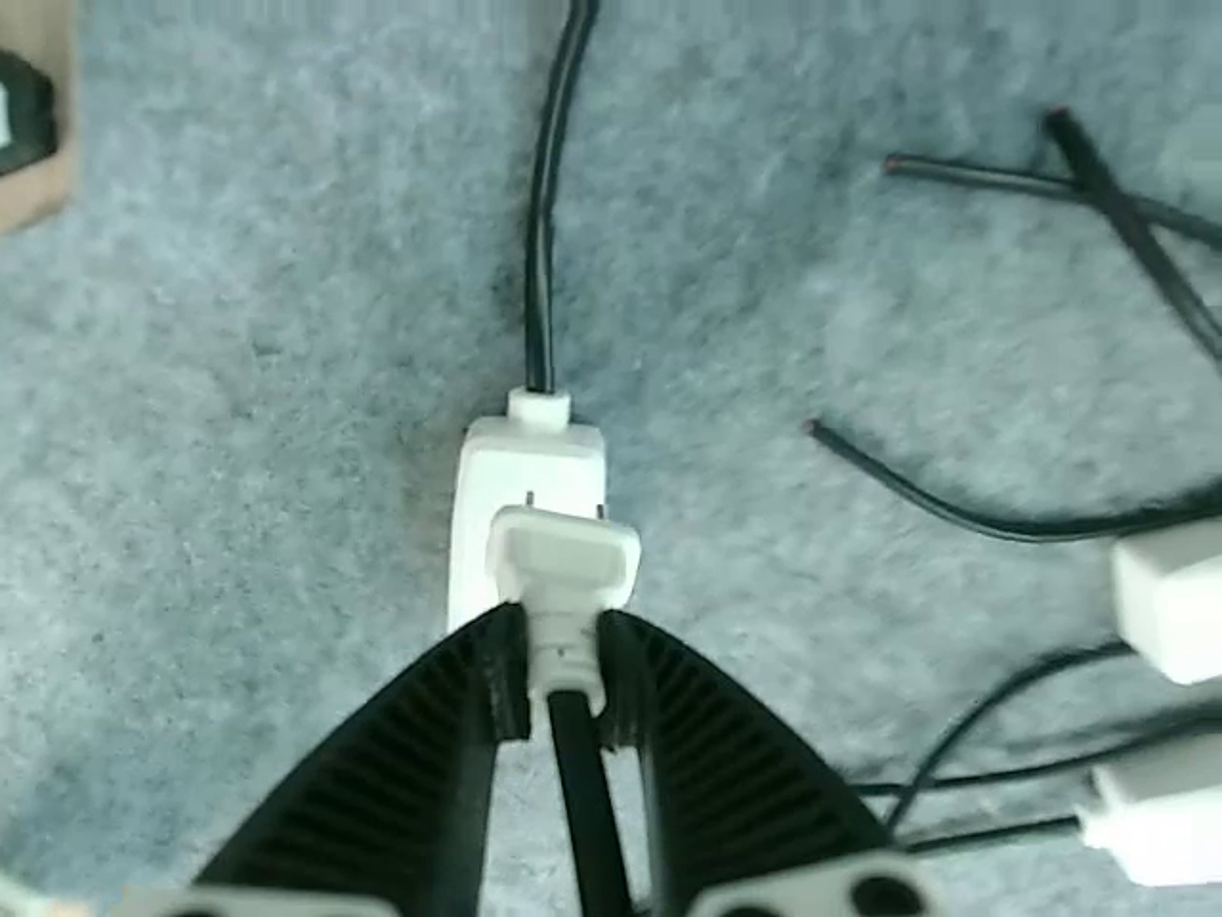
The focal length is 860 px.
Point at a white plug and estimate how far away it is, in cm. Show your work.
Location: (1169, 568)
Edge pixels: (1167, 530), (1167, 675)
Size in the image = 675 - 530 = 145 px
True size ~ 3.1 cm
Distance from the camera = focal length * true size / size in the image = 860 * 3.1 / 145 = 18.4 cm
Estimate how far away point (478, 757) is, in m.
0.101
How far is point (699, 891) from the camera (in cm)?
8.0
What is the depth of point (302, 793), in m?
0.086
